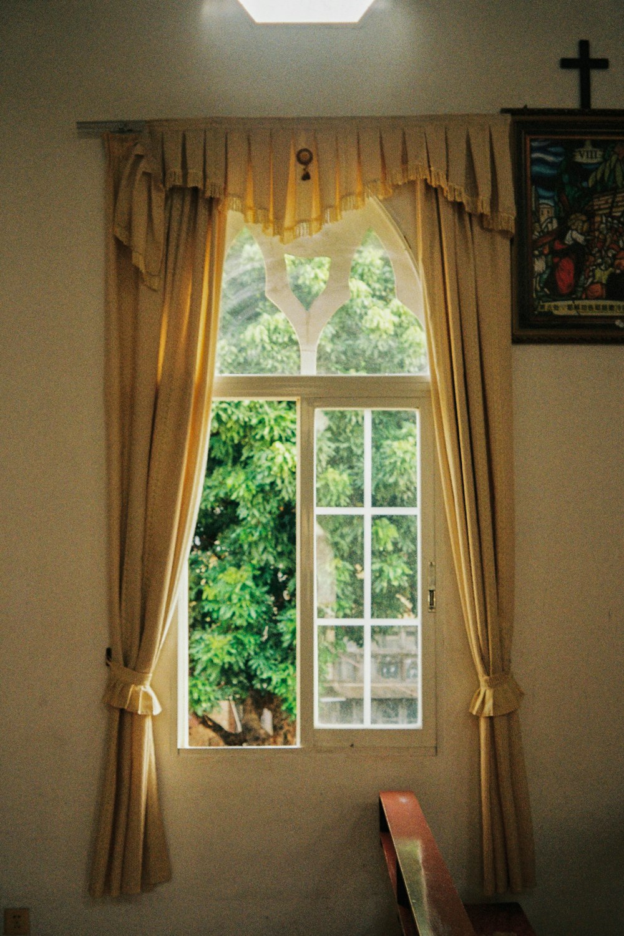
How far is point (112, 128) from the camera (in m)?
3.031
